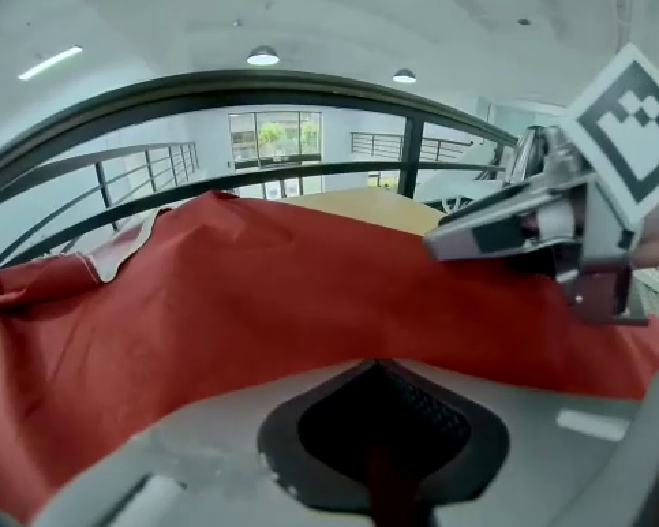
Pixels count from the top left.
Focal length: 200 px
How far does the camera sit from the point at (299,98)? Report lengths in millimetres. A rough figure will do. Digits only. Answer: 400
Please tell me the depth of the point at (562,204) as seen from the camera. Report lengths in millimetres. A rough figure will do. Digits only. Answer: 64
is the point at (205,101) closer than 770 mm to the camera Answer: Yes
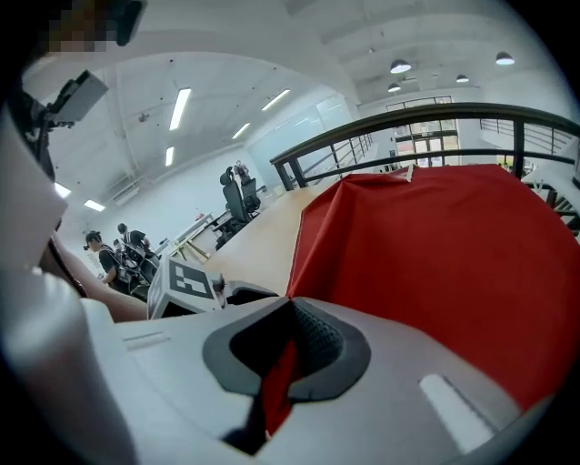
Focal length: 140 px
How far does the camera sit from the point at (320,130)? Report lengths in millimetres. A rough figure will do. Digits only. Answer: 4191
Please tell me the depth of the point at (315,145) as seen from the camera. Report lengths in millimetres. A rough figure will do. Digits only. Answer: 742
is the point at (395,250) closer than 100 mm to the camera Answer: No
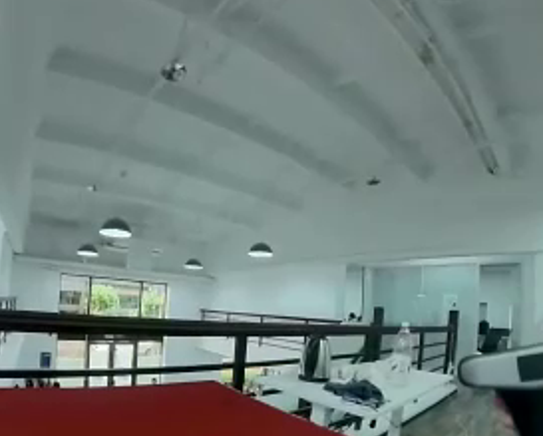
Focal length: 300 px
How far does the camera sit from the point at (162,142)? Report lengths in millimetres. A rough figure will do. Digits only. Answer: 4617
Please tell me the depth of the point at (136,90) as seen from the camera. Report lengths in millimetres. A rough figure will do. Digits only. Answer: 3400
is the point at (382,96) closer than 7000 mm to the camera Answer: Yes
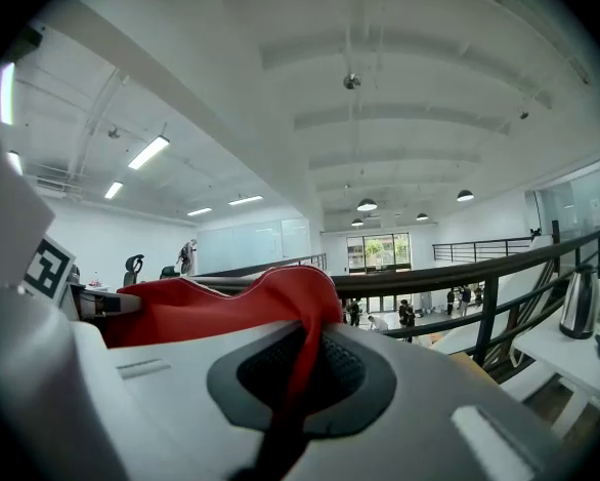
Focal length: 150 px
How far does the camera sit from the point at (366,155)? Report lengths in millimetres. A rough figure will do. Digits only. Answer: 3592
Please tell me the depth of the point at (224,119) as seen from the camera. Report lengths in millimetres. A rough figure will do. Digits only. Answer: 1015
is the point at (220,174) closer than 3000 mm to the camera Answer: No
